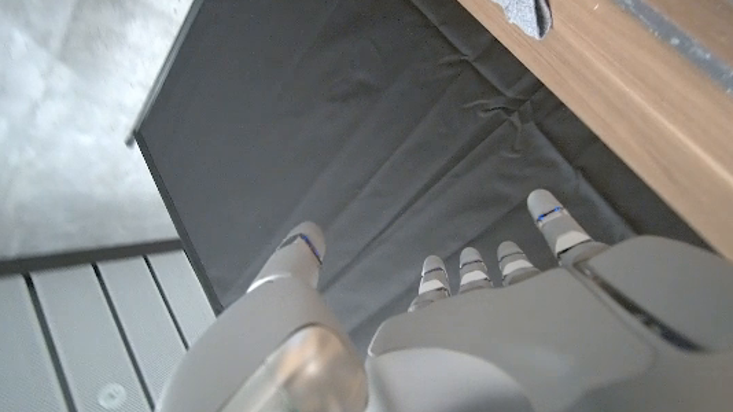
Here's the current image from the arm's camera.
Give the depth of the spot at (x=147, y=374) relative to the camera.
It's roughly 116.3 centimetres from the lens.
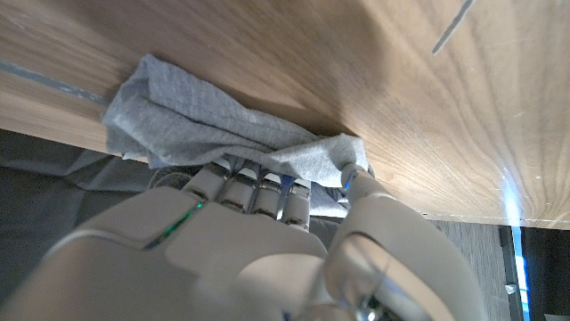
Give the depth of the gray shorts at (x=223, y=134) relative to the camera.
It's roughly 10.5 centimetres from the lens.
